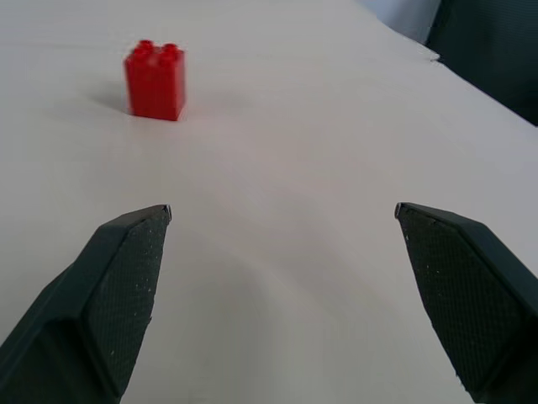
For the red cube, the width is 3.6 cm.
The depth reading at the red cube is 20.1 cm.
